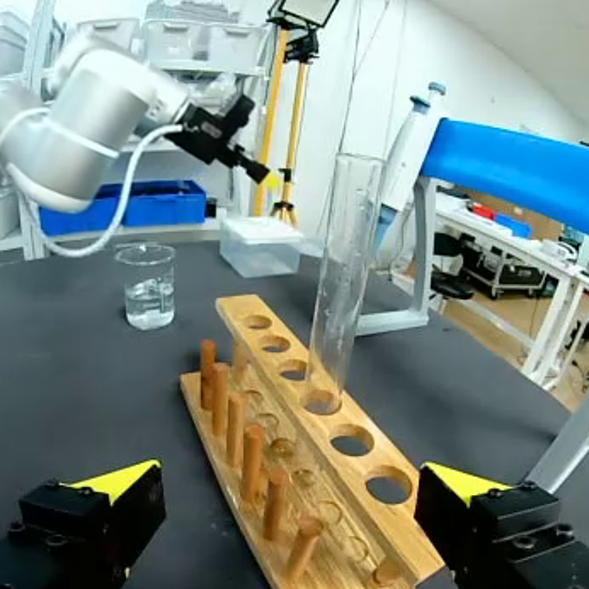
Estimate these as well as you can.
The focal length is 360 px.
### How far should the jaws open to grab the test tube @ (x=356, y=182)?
1.9 centimeters

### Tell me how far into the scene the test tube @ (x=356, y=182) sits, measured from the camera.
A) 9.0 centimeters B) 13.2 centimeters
B)

